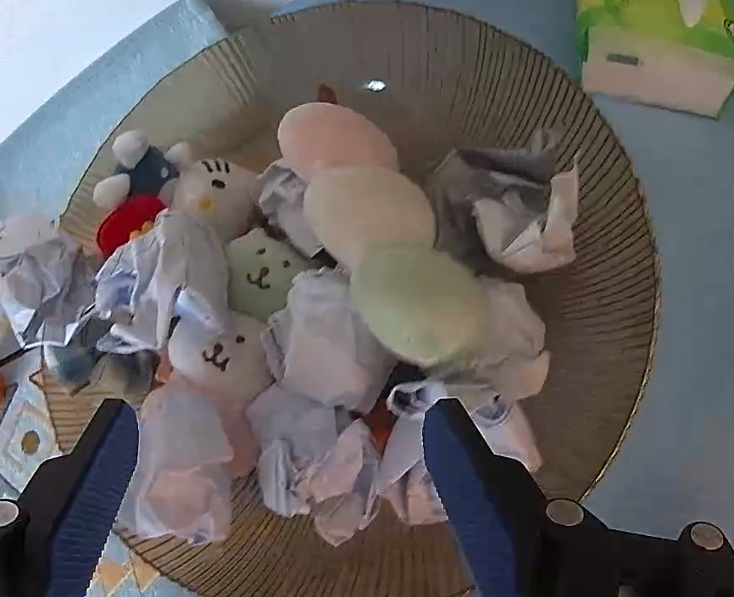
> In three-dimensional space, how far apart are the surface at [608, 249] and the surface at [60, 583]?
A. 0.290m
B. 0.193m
B
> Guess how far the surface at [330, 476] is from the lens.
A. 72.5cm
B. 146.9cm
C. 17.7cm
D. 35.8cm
C
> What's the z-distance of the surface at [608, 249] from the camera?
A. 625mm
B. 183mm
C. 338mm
B
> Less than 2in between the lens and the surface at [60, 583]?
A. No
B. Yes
A
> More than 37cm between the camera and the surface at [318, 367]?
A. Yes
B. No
B
